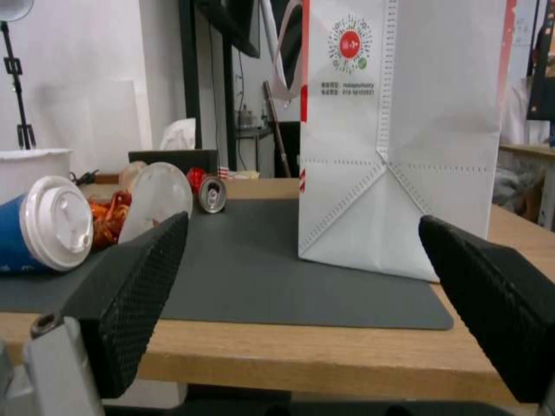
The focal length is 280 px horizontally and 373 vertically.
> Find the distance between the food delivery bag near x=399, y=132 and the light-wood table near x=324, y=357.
around 0.186 meters
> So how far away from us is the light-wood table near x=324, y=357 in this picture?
around 0.201 meters
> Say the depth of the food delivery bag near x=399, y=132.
around 0.285 meters
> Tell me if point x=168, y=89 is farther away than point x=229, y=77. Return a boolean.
false
